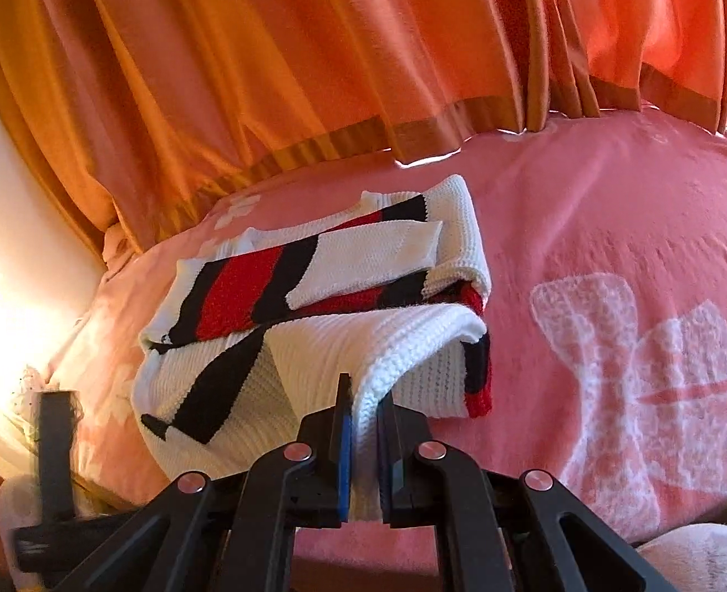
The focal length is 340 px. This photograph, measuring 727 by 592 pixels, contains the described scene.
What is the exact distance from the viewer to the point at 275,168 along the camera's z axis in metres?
0.662

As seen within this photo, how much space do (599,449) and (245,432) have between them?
0.291m

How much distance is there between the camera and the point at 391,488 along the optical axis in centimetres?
7.0

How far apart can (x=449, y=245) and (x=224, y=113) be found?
505 millimetres

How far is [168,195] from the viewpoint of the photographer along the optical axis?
0.651 m

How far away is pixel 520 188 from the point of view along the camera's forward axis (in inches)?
16.05

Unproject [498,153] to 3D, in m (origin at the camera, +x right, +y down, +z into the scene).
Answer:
(0.217, -0.229, 0.488)

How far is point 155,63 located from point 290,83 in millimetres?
254

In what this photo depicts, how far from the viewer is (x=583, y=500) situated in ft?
0.551

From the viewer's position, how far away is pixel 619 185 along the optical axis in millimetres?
352

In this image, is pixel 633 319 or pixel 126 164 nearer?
pixel 633 319

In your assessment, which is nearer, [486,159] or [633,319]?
[633,319]

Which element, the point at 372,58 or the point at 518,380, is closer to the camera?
the point at 518,380

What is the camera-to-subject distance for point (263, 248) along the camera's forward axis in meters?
0.469

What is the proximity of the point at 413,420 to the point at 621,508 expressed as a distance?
20.3 cm

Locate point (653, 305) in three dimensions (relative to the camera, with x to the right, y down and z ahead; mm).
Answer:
(275, 7, 239)

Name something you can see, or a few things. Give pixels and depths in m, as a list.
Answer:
- folded knitted sweater (318, 282): 0.370 m
- pink bedspread (639, 237): 0.291 m
- pink blanket (611, 237): 0.307 m

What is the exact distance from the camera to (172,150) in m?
0.562
